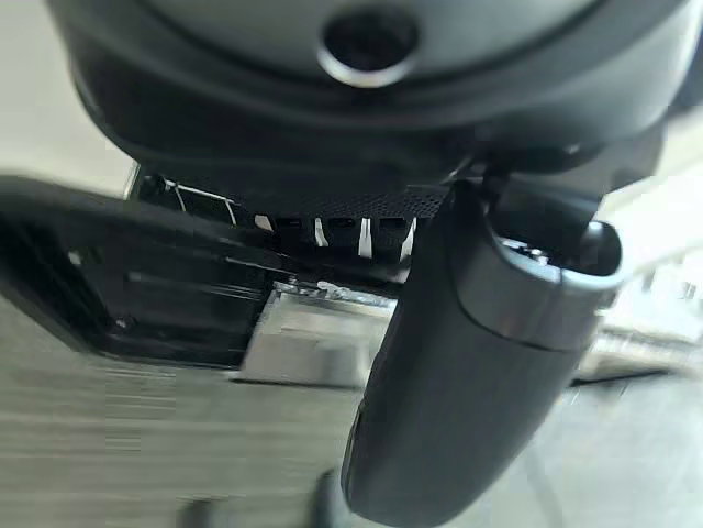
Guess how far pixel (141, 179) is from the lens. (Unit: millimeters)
136 mm
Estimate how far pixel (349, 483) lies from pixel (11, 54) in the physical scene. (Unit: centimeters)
19.0 cm
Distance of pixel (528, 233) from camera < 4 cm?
no
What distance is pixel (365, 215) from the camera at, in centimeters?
8.1 cm
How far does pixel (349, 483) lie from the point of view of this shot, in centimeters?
10.7 cm
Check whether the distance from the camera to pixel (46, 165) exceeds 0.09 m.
yes
